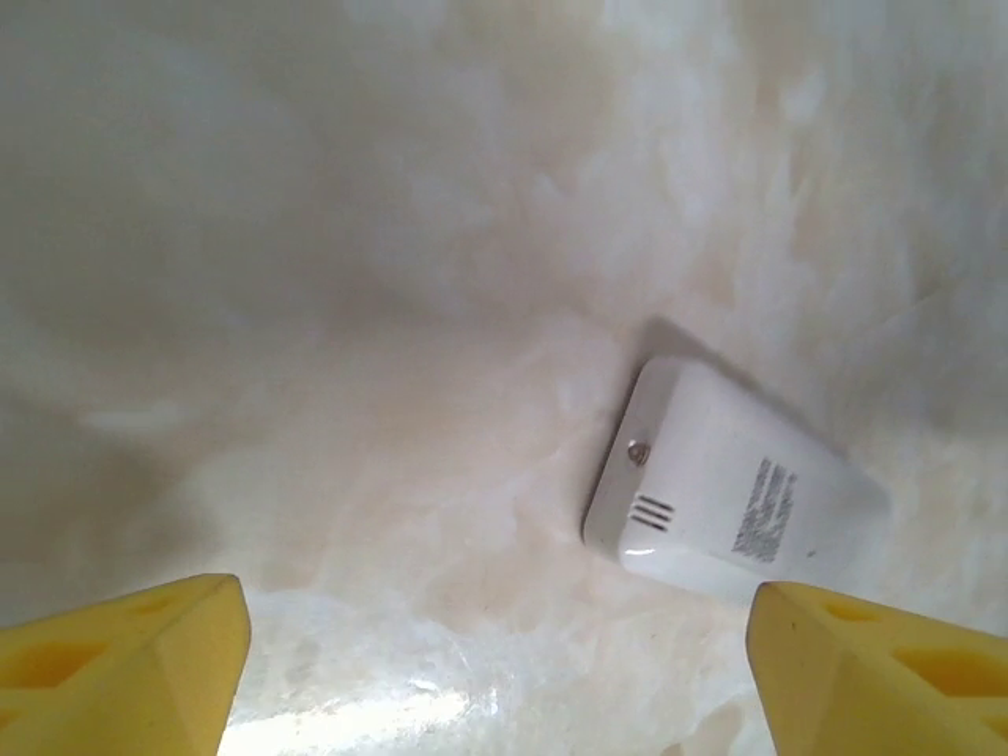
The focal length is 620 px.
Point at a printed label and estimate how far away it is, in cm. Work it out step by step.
Position in the image: (767, 511)
Edges: (752, 558), (782, 466)
Span in the image = √((782 − 752)² + (558 − 466)²) = 97 px
True span ≈ 2.6 cm
Distance from the camera = focal length × true span ÷ span in the image = 620 × 2.6 ÷ 97 = 16.6 cm
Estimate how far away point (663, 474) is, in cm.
14.3
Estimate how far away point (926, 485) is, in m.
0.264
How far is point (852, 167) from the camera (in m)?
0.203
